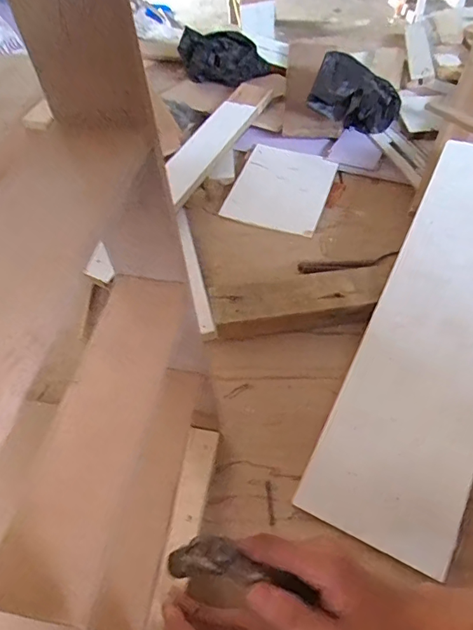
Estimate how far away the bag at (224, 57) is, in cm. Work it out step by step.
Endpoints: (180, 57), (272, 64)
True size: about 18.2 cm
Size in the image = sqrt((272 - 180)^2 + (64 - 57)^2) = 92 px
Focal length: about 460 px
Distance = focal length * true size / size in the image = 460 * 18.2 / 92 = 91.0 cm
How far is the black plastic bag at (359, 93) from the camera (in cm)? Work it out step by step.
Endpoints: (318, 70), (397, 117)
True size: about 15.5 cm
Size in the image = sqrt((397 - 318)^2 + (117 - 70)^2) = 92 px
Distance = focal length * true size / size in the image = 460 * 15.5 / 92 = 77.5 cm
